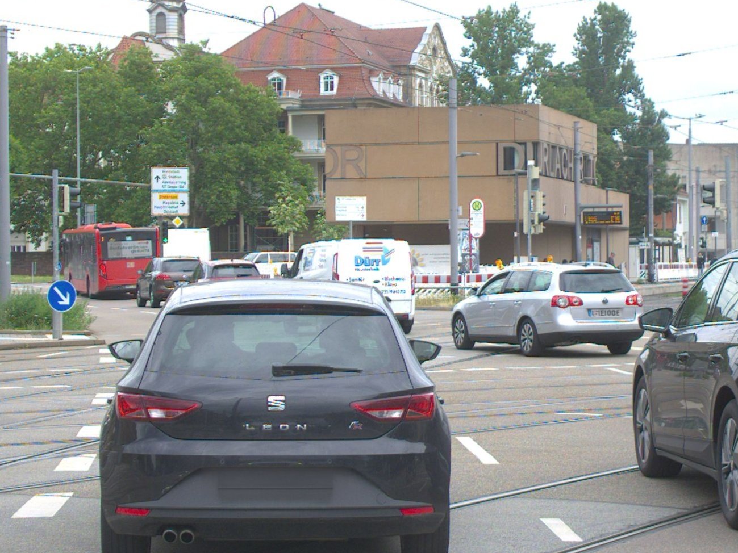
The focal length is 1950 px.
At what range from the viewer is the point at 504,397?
21473 mm

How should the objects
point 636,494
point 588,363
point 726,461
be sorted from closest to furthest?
1. point 726,461
2. point 636,494
3. point 588,363

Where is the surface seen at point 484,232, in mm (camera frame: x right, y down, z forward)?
(4125, -1572, 69692)

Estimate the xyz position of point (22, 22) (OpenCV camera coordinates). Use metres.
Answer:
(-8.36, -6.07, 46.98)

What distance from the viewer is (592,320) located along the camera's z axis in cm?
2991

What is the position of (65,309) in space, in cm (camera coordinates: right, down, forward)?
(-694, 76, 4457)

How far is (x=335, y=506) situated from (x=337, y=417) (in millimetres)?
414

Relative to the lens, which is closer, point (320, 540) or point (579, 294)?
point (320, 540)

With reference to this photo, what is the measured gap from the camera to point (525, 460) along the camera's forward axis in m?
14.8

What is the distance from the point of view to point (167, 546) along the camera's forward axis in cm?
904

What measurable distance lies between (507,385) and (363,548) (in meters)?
15.0

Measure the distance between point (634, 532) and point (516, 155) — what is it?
6830 cm

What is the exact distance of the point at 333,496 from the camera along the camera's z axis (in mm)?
8702

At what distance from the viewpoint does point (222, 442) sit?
8699 millimetres

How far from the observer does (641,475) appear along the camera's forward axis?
544 inches

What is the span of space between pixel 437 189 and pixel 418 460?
234ft

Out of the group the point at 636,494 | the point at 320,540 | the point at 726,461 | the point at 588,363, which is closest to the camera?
the point at 320,540

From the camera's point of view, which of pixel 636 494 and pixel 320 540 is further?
pixel 636 494

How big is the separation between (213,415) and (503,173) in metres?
70.8

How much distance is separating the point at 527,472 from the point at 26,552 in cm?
478

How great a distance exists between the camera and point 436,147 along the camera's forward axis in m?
79.9

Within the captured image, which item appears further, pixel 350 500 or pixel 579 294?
pixel 579 294

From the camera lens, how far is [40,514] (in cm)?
1166
